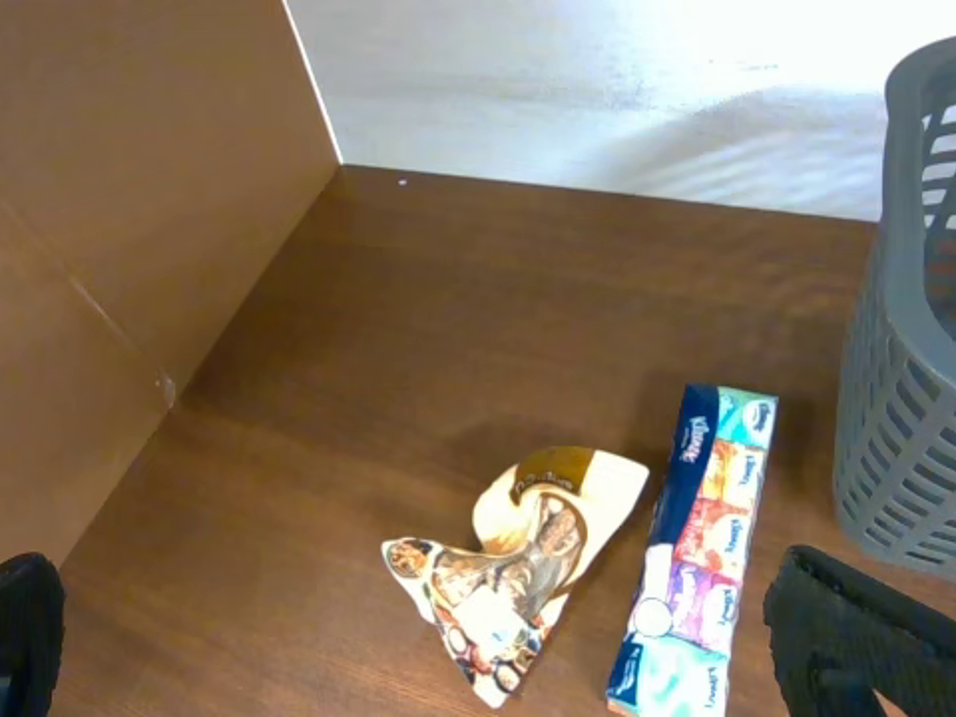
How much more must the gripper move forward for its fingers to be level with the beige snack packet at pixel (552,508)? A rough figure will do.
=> The axial distance from the jaws to the beige snack packet at pixel (552,508) is 0.34 m.
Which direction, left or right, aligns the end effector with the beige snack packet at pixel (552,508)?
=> In the photo, the beige snack packet at pixel (552,508) is found to the right of the gripper.
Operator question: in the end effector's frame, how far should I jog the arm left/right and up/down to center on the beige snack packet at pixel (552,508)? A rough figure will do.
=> Aligning the claw with the beige snack packet at pixel (552,508) in the gripper's frame takes 0.09 m to the right and 0.26 m down.
